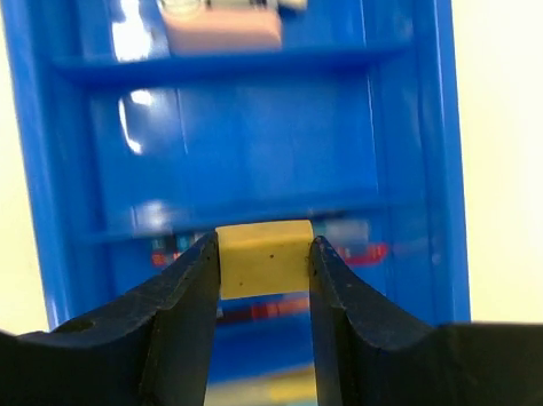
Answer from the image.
Input: Say the depth of the spot at pixel (412, 146).
A. 15.5 in
B. 9.7 in
C. 24.6 in
Output: B
Input: How far do you reckon the spot at pixel (371, 293) is from the spot at pixel (412, 146)?
A. 6.7 in
B. 4.2 in
C. 10.7 in
D. 2.6 in
Output: A
Input: which one closer to camera, the spot at pixel (355, 299) or the spot at pixel (124, 255)?
A. the spot at pixel (355, 299)
B. the spot at pixel (124, 255)
Output: A
Input: Of the two, the spot at pixel (143, 198) and the spot at pixel (371, 293), which one is farther back?
A. the spot at pixel (371, 293)
B. the spot at pixel (143, 198)
Output: B
Input: How far does the spot at pixel (143, 198) sit from the spot at pixel (380, 151)?
A. 11.5 in
B. 5.9 in
Output: B
Input: Calculate the distance from the spot at pixel (355, 299) to the spot at pixel (124, 255).
A. 8.2 in
B. 4.3 in
Output: A
